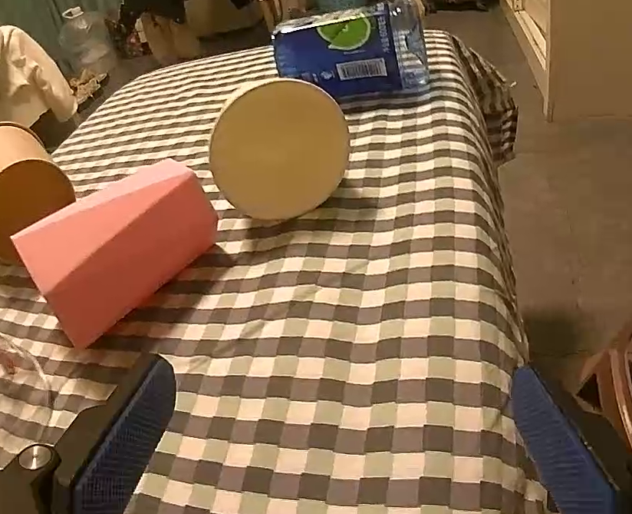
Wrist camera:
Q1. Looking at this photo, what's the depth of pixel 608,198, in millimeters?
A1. roughly 900 millimeters

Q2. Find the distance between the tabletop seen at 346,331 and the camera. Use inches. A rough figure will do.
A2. roughly 7 inches

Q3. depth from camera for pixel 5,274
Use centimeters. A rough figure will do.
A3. roughly 28 centimeters

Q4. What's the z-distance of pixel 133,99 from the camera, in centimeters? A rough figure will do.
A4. roughly 47 centimeters

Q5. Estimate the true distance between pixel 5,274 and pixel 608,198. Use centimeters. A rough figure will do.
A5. roughly 107 centimeters

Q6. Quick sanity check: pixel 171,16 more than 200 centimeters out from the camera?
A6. no

